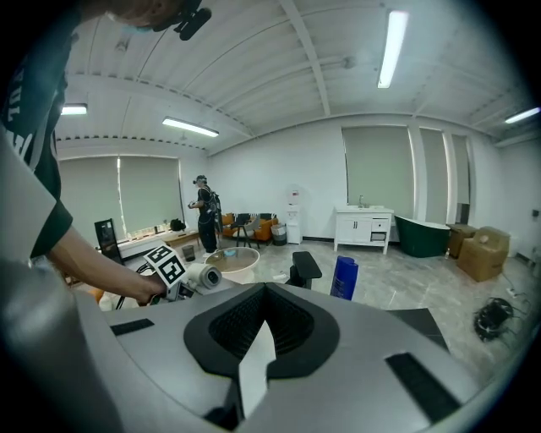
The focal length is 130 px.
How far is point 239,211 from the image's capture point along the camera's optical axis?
11.579ft

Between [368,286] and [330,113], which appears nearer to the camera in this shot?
[368,286]

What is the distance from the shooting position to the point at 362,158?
6.633 feet

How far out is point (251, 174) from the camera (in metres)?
3.142

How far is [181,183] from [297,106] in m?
3.479

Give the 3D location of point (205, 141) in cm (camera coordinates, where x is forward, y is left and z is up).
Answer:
(302.3, 173.9, 214.3)

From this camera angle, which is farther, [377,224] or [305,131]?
[305,131]

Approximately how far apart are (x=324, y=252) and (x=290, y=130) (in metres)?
2.644

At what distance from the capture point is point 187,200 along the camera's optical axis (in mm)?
3384

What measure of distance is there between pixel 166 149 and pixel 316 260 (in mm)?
4323

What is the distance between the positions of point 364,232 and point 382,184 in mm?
1055

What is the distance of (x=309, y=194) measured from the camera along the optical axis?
8.527 feet

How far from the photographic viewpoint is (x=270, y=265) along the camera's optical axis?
1.912 meters

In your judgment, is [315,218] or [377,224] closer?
[377,224]

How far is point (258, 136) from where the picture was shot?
2859 millimetres

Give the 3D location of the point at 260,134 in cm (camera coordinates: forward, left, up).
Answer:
(265.7, 18.1, 195.4)

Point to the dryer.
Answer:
[203, 276]

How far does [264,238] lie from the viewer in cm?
262.9
